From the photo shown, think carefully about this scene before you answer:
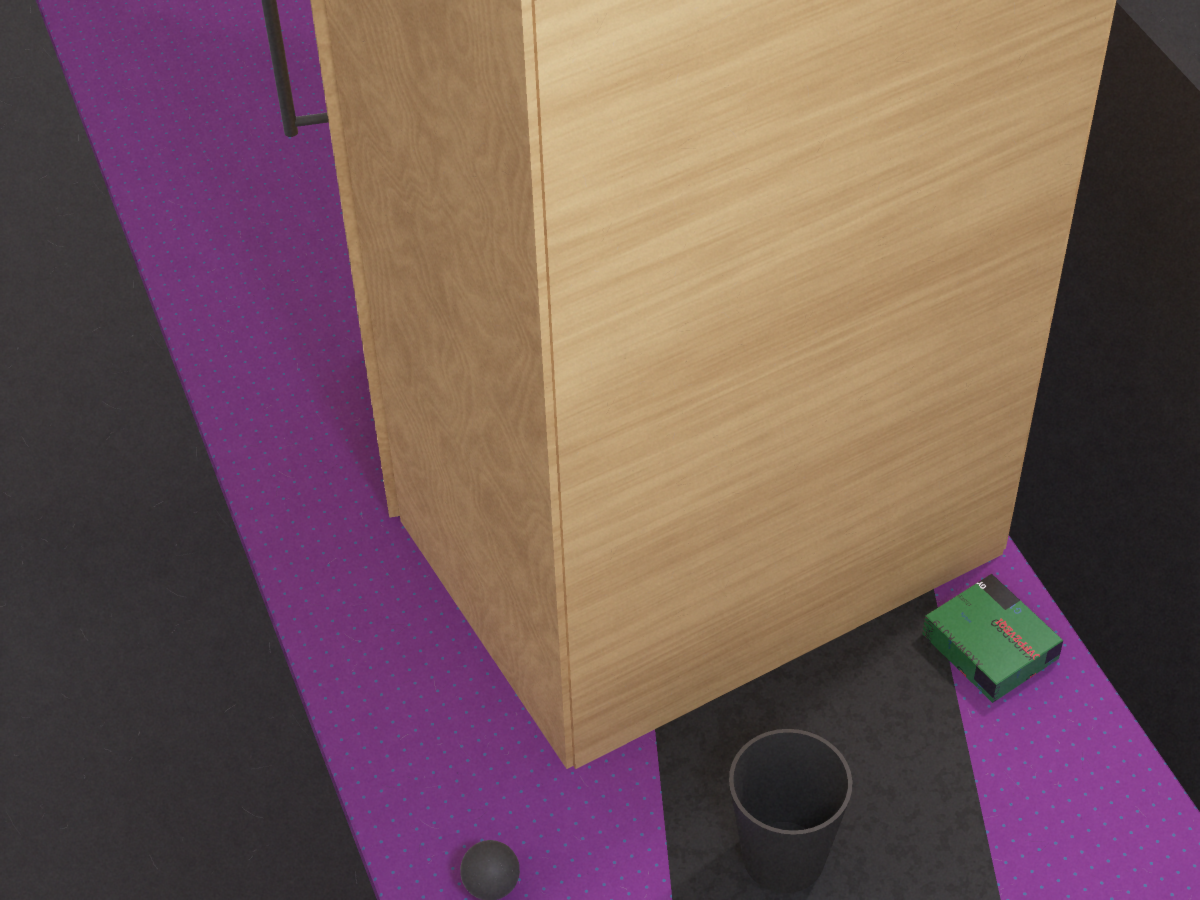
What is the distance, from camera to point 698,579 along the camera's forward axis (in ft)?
4.95

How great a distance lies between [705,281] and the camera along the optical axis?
50.54 inches

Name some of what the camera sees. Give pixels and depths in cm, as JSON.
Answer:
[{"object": "ball", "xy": [490, 870], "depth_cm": 149.9}]

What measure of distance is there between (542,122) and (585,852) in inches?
25.09

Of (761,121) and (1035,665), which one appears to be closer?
(761,121)

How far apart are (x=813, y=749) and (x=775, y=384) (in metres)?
0.28

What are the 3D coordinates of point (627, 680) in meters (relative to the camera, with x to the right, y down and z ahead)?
(0.020, 0.169, 1.551)

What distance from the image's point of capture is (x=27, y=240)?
10.081ft

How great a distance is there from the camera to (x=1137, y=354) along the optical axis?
2.02 m

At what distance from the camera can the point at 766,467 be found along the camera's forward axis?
1.46 metres

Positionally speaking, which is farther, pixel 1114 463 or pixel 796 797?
pixel 1114 463

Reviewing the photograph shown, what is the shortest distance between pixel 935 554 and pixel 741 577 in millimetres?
207

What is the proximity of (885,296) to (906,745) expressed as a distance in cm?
39.2

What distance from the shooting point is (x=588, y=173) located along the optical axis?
1.17 m

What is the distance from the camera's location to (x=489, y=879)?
58.99 inches

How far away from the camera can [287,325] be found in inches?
75.32

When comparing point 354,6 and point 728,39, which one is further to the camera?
point 354,6

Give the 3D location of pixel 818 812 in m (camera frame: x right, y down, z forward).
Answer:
(0.158, 0.263, 1.533)
